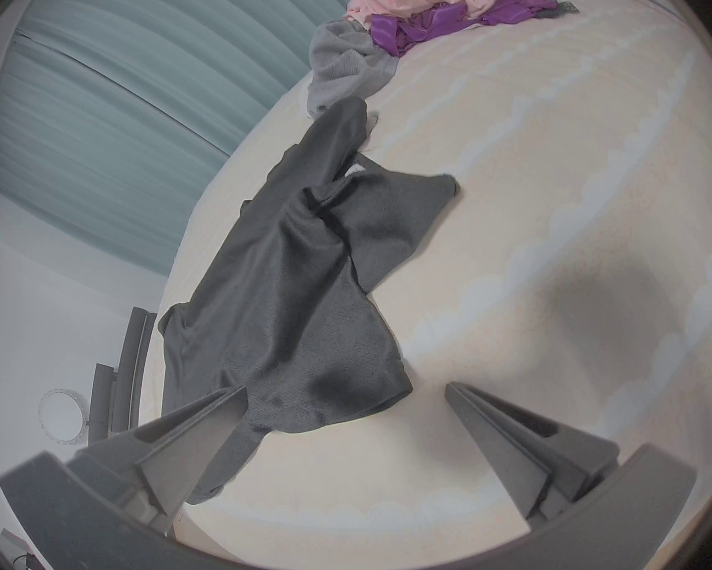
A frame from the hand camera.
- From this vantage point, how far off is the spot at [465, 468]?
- about 7.0 centimeters
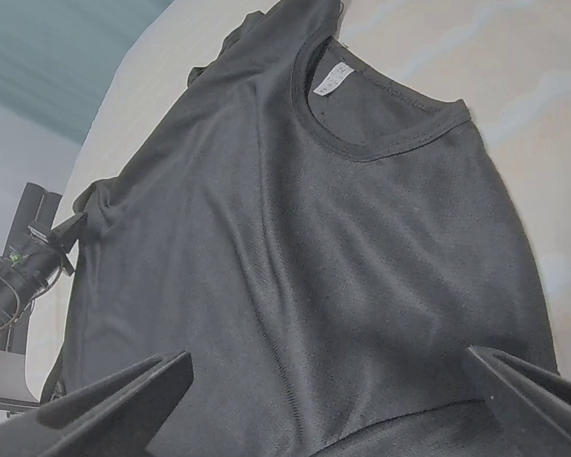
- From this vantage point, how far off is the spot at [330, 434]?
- about 12.7 centimeters
